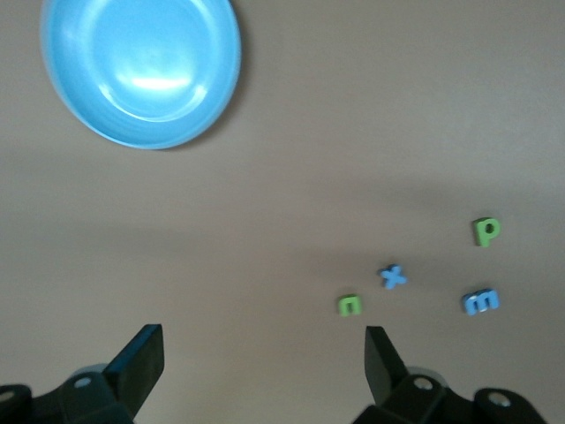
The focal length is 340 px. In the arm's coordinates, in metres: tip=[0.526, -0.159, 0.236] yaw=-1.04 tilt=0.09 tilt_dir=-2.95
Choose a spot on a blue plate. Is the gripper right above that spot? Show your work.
Blue plate: at (144, 70)
Where the gripper would land: (282, 233)
Error right in the picture ≈ -0.144 m
Error up in the picture ≈ 0.183 m
Picture right, in the arm's axes = (cos(yaw), sin(yaw)) = (cos(-1.04), sin(-1.04)) = (0.506, -0.862)
Picture up, in the arm's axes = (-sin(yaw), cos(yaw)) = (0.862, 0.506)
Move = error right × picture right + error up × picture up = -0.144 × (0.506, -0.862) + 0.183 × (0.862, 0.506) = (0.085, 0.217) m
Goal = tip + move = (0.526, -0.159) + (0.085, 0.217) = (0.611, 0.058) m
Distance to move = √(0.085² + 0.217²) = 0.233 m
Lined up (within 0.02 m)? 0.233 ≥ 0.02, so no
